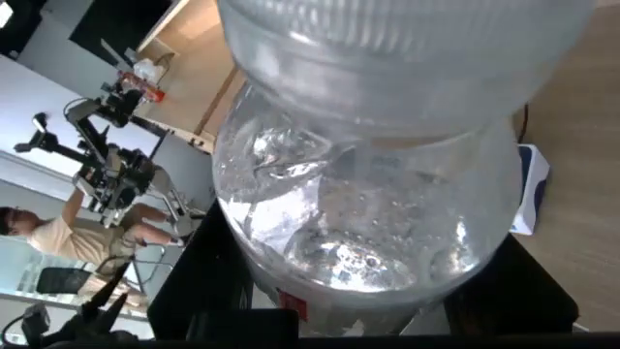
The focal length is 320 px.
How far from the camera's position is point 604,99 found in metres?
0.374

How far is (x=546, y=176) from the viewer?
1.258 ft

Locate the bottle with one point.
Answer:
(368, 194)

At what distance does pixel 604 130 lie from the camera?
361 mm

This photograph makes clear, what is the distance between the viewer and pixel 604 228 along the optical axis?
32.5cm

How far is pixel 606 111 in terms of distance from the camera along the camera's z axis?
367 millimetres

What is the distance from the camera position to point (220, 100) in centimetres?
83.8

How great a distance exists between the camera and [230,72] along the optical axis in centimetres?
81.4

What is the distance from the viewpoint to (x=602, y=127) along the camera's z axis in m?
0.365
